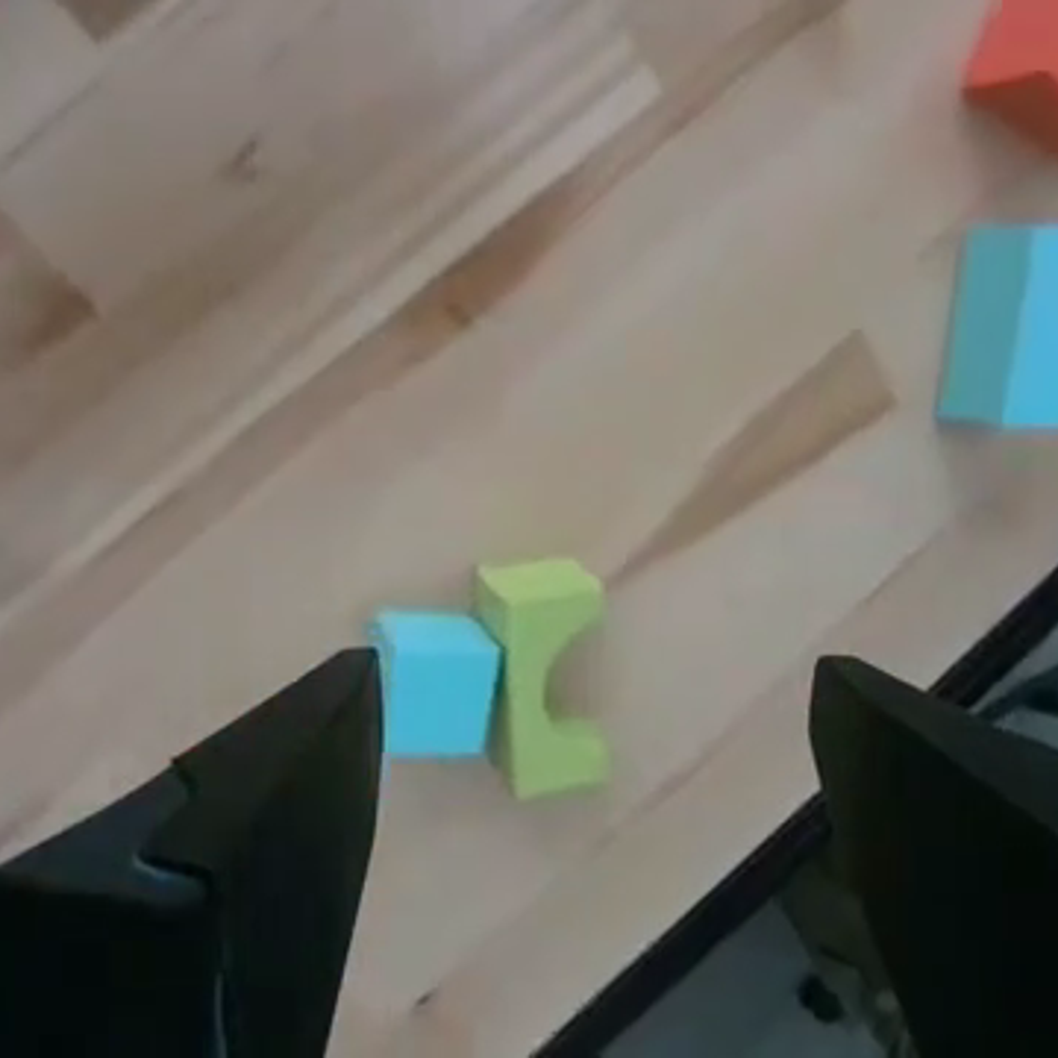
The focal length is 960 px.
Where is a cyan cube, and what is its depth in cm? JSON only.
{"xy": [436, 683], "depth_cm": 25.4}
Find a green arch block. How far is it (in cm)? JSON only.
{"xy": [533, 674], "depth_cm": 26.3}
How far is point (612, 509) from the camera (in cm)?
29.0
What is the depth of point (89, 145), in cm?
22.0
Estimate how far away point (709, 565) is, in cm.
30.8
